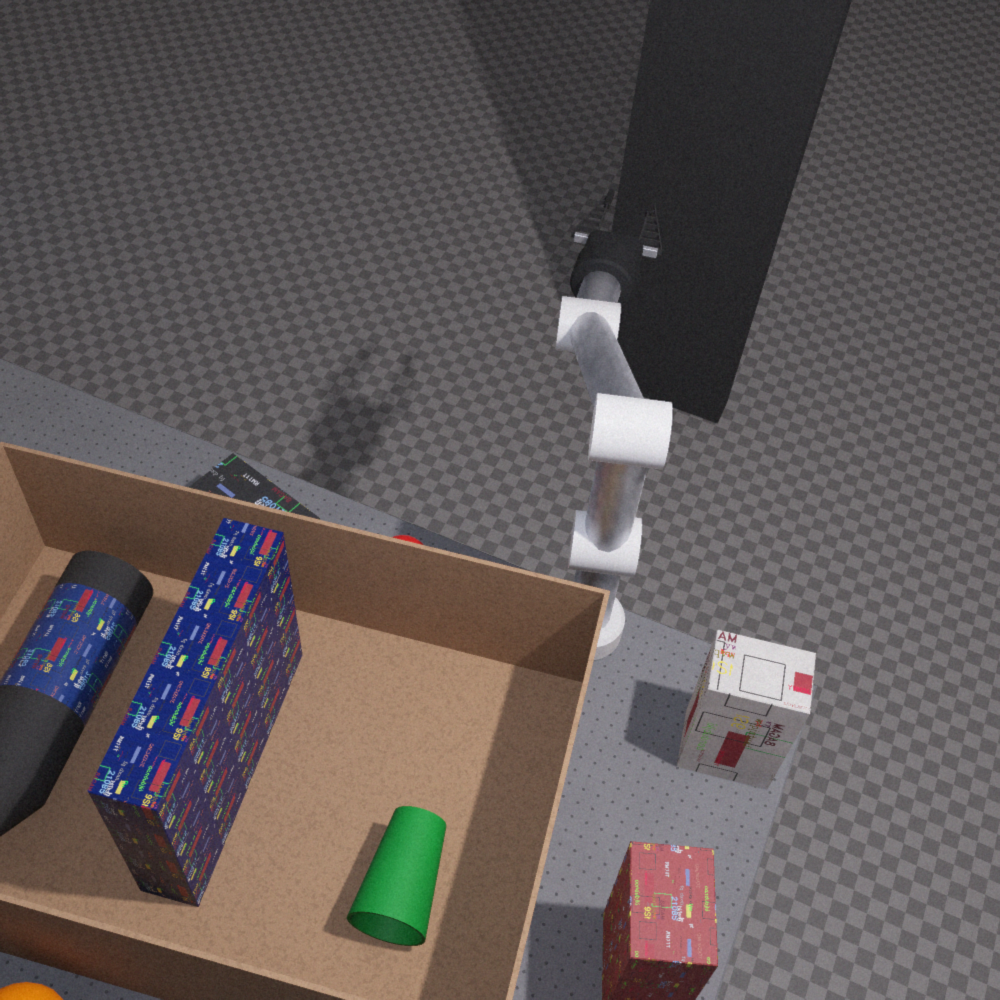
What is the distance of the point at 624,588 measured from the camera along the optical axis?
90.85 inches

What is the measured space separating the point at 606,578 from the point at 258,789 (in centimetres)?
38.5

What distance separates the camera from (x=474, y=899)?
3.580 ft

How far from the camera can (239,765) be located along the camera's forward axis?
43.15 inches

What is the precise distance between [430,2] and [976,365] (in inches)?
73.74

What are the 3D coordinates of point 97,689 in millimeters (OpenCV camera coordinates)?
(-380, 179, 1142)

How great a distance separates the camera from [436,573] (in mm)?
1143

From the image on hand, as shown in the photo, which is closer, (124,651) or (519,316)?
(124,651)

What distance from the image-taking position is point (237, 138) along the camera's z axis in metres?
3.068

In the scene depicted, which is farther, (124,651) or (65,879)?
(124,651)

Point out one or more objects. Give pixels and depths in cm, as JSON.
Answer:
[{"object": "cup", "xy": [401, 879], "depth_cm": 103.1}]

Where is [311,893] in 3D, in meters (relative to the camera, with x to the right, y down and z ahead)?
(-0.169, 0.353, 1.086)

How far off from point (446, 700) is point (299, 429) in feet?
4.536

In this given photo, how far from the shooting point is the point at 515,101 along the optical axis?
3232mm

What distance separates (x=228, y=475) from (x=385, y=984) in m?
0.531

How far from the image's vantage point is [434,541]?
1331mm

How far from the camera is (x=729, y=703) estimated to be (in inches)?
42.05

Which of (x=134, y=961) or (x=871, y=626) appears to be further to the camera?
(x=871, y=626)
